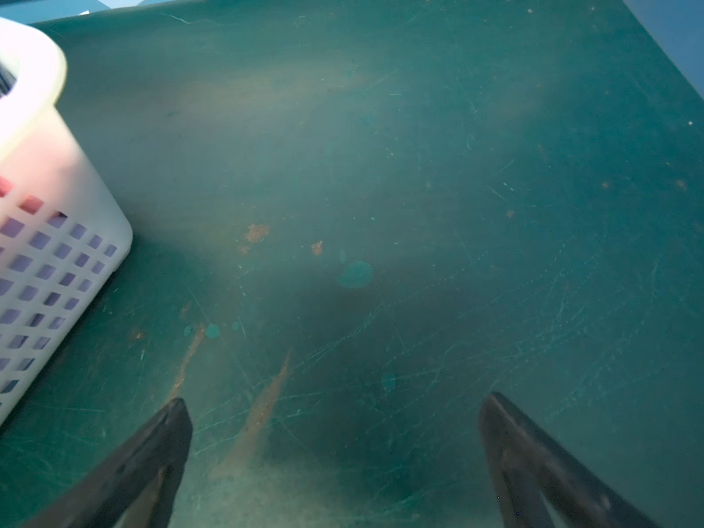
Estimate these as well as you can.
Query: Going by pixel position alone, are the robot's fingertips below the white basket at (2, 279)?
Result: yes
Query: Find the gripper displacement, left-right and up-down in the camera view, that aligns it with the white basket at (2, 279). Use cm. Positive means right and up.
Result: [-13.6, 2.0]
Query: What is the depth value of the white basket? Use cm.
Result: 12.5
